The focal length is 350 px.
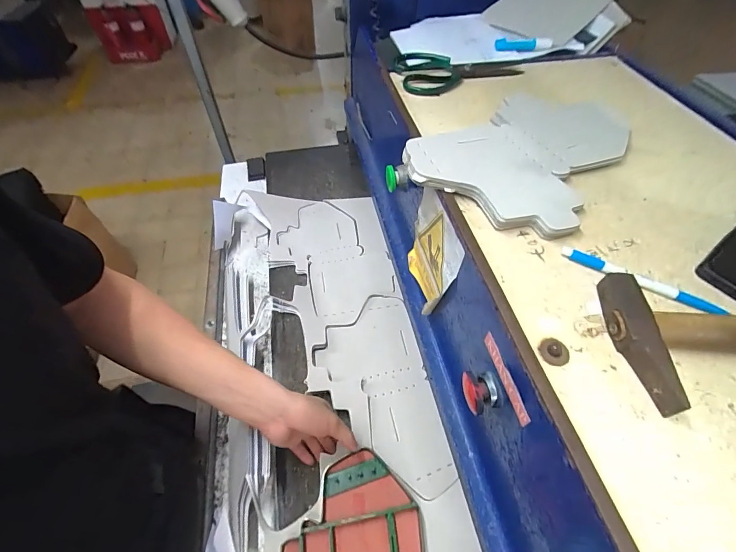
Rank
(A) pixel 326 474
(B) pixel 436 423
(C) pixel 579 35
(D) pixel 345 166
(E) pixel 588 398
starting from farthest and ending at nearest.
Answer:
(D) pixel 345 166 > (C) pixel 579 35 > (B) pixel 436 423 > (A) pixel 326 474 > (E) pixel 588 398

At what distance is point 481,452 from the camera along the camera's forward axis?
406 millimetres

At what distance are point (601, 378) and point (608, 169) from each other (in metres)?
0.29

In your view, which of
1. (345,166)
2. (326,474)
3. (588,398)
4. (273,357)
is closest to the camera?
(588,398)

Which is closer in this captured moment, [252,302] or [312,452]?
[312,452]

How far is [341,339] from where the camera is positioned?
0.61 m

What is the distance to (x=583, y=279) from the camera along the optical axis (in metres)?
0.33

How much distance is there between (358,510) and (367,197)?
23.97 inches

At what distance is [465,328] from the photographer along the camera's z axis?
0.39m

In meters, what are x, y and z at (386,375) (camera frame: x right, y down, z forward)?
(0.030, 0.163, 0.573)

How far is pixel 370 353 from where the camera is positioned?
59.6 cm

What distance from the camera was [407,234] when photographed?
23.05 inches

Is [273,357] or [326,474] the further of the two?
[273,357]

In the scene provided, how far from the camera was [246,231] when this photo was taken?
31.73 inches

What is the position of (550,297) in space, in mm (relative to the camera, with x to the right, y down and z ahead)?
(168, 20, 324)

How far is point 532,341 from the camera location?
29.4 cm

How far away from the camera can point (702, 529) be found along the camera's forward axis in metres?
0.22

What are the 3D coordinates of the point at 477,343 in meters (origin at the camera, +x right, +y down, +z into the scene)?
(0.112, 0.069, 0.359)

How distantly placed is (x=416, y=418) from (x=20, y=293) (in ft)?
1.56

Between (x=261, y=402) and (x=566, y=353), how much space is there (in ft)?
1.04

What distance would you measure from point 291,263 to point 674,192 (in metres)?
0.60

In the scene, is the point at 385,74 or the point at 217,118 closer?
the point at 385,74

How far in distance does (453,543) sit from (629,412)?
0.32 meters
